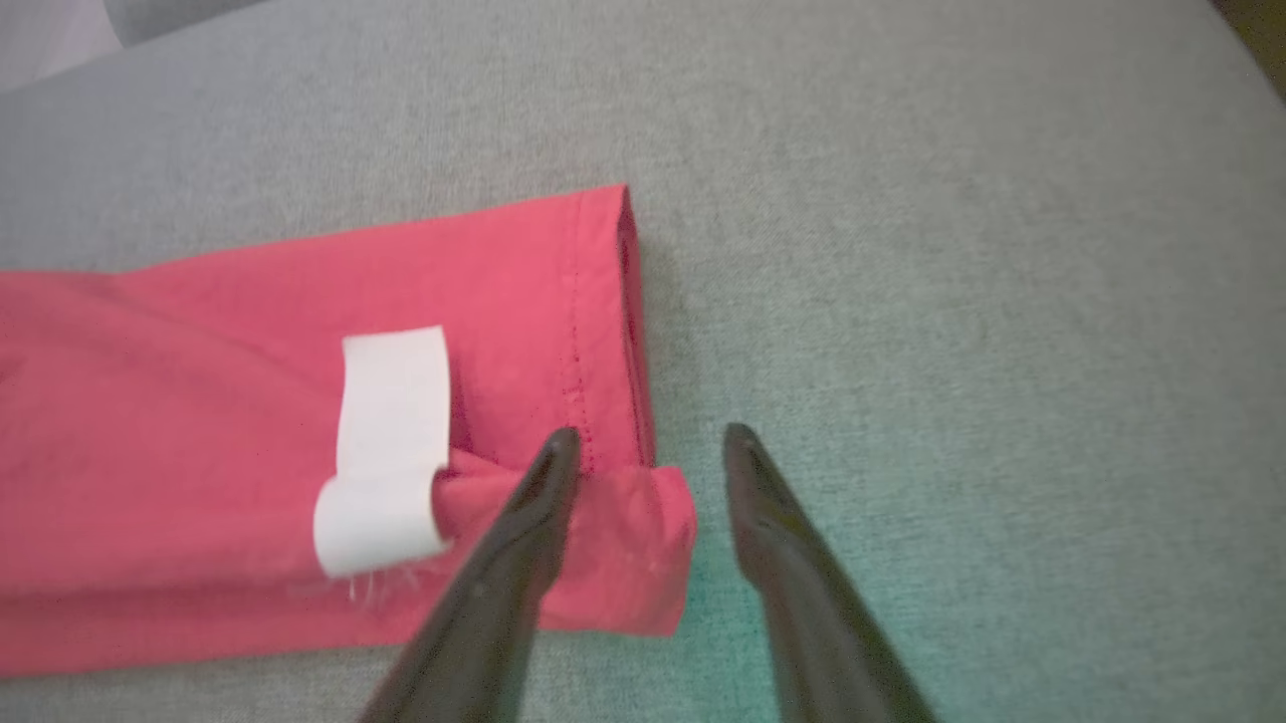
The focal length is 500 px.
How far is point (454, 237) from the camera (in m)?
0.142
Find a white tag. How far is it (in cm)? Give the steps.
Pixel: (392, 402)
Endpoints: (376, 570), (389, 333)
Size in the image = √((389 - 376)² + (570 - 333)²) = 237 px
Actual size ≈ 5.8 cm
Depth = focal length × actual size / size in the image = 500 × 5.8 / 237 = 12.2 cm
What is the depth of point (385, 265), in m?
0.142
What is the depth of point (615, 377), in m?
0.121
